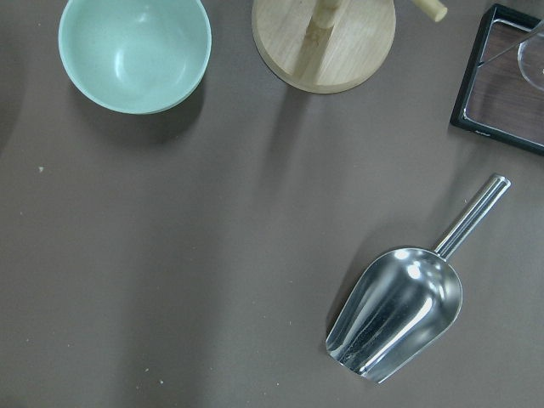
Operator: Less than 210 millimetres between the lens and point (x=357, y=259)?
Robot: nope
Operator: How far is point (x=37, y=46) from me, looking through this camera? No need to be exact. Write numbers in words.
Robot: three hundred ninety-nine millimetres
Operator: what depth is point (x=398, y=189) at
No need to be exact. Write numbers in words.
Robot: four hundred ten millimetres
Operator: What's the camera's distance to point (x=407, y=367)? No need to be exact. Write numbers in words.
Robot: four hundred seven millimetres
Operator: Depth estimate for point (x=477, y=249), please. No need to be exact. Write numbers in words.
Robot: four hundred twelve millimetres
